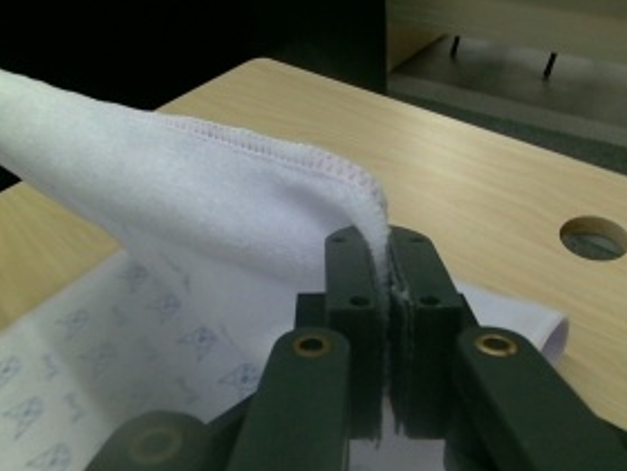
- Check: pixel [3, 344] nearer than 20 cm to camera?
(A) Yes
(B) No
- (B) No
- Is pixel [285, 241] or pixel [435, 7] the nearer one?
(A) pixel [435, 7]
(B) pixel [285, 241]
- (B) pixel [285, 241]
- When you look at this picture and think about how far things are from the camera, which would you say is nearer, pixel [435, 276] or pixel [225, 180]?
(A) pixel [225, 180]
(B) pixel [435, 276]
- (B) pixel [435, 276]
